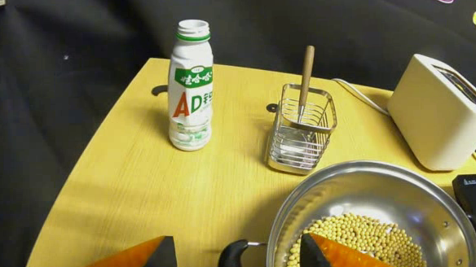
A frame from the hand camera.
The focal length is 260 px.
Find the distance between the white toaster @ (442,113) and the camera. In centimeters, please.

36.6

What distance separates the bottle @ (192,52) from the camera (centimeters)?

28.3

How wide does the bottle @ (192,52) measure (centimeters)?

5.2

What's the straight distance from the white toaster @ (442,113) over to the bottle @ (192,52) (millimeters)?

421

